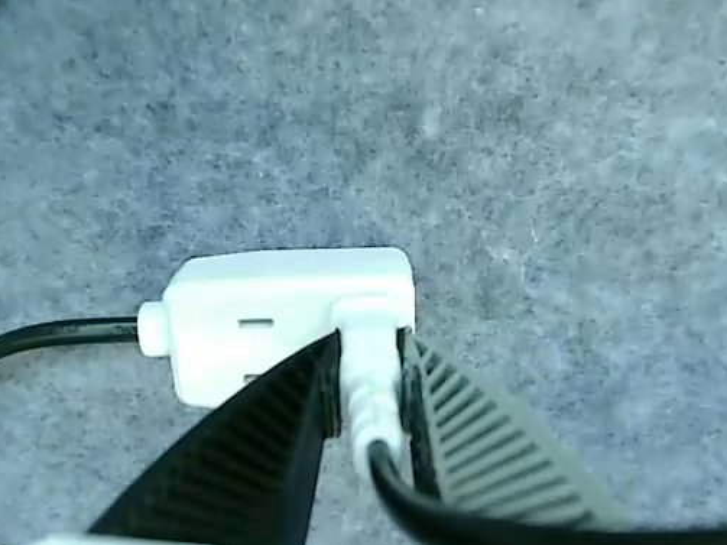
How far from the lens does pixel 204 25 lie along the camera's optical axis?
0.097 m

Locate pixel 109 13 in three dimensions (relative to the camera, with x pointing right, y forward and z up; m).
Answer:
(-0.038, 0.098, 0.038)

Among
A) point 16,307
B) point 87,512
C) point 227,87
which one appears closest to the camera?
point 227,87

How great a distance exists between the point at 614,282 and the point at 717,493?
5.8 cm

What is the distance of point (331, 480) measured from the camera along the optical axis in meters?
0.143

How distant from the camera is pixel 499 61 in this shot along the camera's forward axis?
0.312 ft

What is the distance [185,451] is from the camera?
3.73 inches

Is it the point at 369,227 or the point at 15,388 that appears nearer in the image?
the point at 369,227

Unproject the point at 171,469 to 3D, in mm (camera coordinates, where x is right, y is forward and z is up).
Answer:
(-26, 92, -27)

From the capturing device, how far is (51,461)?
0.488 feet

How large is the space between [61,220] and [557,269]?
3.42 inches

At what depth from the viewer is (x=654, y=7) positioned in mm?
90

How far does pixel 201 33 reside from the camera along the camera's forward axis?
0.098m

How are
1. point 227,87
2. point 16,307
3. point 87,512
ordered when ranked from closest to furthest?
point 227,87 → point 16,307 → point 87,512

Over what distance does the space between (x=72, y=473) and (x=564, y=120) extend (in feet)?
0.421

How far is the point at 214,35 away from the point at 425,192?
4.0cm

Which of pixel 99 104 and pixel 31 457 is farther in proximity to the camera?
pixel 31 457

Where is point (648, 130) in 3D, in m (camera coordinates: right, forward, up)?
(0.043, 0.098, 0.022)

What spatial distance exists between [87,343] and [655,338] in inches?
4.22

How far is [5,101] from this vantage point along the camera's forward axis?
10.7cm

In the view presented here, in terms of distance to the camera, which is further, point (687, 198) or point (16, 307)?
point (16, 307)

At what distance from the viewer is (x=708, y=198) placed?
0.102 metres
